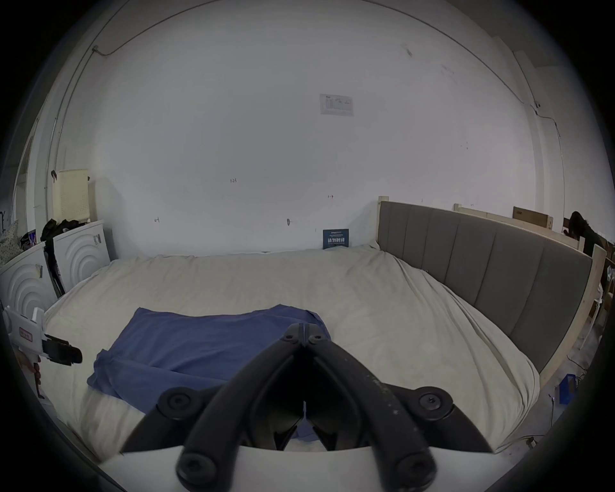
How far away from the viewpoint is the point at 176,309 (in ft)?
1.624

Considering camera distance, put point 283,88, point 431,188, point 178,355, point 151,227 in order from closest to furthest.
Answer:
point 178,355 → point 283,88 → point 151,227 → point 431,188

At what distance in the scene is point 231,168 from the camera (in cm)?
100.6

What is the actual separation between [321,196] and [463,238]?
0.844m

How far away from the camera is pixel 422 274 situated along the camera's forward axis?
0.624 m

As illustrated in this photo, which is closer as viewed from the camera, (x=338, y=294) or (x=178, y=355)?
(x=178, y=355)

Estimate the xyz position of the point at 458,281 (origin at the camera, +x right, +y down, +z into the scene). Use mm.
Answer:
(496, 114, 458)

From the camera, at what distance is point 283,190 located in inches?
42.70

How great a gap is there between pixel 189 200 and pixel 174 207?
5.61 inches

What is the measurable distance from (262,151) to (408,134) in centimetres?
105.4

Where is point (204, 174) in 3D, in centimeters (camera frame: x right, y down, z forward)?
(-66.8, -46.5, 99.1)

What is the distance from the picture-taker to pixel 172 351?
1.075ft

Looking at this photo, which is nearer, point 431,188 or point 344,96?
point 344,96

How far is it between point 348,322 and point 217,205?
3.358 feet

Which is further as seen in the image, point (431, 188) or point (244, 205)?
point (431, 188)

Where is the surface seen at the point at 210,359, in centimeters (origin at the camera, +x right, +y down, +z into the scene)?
(-22.8, 26.6, 33.5)

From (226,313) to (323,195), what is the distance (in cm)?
88.6

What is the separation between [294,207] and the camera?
3.675 feet

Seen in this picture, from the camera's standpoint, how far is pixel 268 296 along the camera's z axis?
610 millimetres

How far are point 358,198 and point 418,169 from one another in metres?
0.556

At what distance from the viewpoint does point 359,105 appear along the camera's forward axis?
0.963 metres

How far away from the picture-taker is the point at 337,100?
942 millimetres

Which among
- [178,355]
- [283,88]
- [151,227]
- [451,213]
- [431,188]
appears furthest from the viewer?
[431,188]
